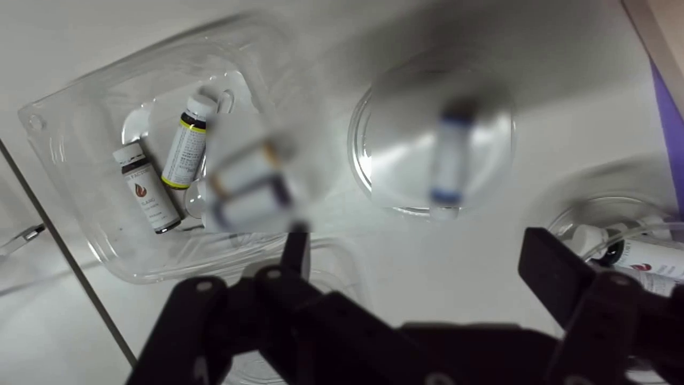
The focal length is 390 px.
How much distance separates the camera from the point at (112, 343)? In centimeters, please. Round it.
approximately 43 centimeters

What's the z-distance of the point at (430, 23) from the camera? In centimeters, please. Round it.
approximately 27 centimeters

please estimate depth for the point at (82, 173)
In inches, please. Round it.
approximately 14 inches

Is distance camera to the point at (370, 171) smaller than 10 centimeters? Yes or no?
no

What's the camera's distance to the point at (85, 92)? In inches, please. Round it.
approximately 13 inches

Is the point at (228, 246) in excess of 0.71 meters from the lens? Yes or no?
no

